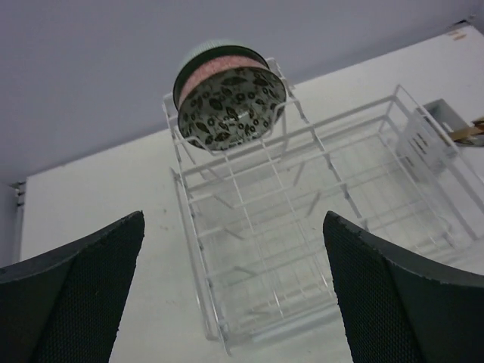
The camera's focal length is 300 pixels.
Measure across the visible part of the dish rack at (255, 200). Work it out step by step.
Real size ≈ 46.0 cm
Opposite edges: (185, 230), (448, 138)
Size in the image = sqrt((448 - 185)^2 + (230 - 138)^2) = 279 px
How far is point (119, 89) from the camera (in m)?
0.577
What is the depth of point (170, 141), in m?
0.667
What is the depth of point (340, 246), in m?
0.124
